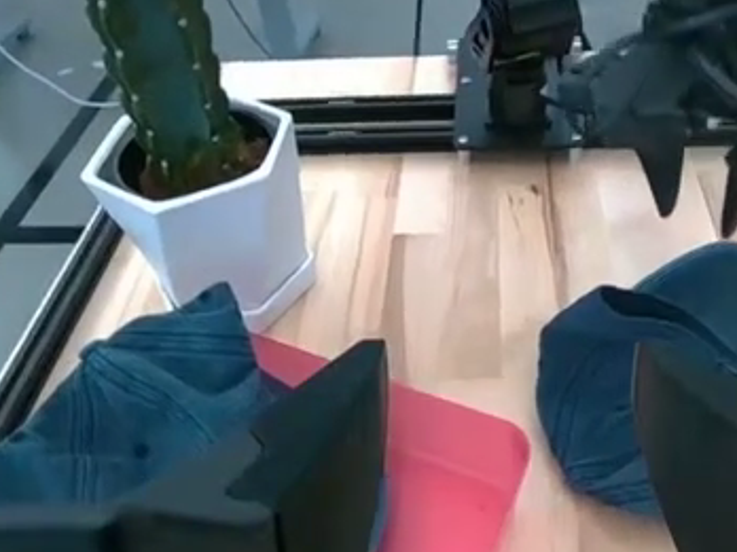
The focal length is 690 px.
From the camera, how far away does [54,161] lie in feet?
8.235

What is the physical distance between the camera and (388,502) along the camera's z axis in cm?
43.6

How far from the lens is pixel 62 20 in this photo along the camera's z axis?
3290 mm

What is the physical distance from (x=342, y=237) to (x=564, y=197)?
20.8cm

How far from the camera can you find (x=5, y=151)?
8.539 feet

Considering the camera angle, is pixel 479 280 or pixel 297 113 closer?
pixel 479 280

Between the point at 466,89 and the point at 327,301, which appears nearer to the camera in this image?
the point at 327,301

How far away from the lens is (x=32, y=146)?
2.592 metres

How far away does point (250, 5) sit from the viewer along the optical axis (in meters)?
2.791

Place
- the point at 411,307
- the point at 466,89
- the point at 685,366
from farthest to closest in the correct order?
the point at 466,89
the point at 411,307
the point at 685,366

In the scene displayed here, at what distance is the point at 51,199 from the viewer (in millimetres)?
2359

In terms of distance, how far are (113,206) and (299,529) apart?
45.7 centimetres

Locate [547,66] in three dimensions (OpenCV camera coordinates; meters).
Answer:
(0.168, -0.196, 0.621)

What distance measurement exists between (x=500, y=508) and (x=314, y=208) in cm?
33.7

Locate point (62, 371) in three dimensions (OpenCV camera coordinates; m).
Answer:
(-0.230, 0.072, 0.555)

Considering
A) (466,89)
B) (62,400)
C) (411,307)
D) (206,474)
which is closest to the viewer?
(206,474)

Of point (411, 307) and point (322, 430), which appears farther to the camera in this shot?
point (411, 307)

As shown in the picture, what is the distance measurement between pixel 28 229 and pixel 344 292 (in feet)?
6.505

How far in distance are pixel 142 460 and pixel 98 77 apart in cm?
279.7

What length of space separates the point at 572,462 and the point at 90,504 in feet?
0.910

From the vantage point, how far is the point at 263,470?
0.067 m

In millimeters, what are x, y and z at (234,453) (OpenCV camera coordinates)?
(-13, 18, 71)

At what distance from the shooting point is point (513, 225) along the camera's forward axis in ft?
1.978
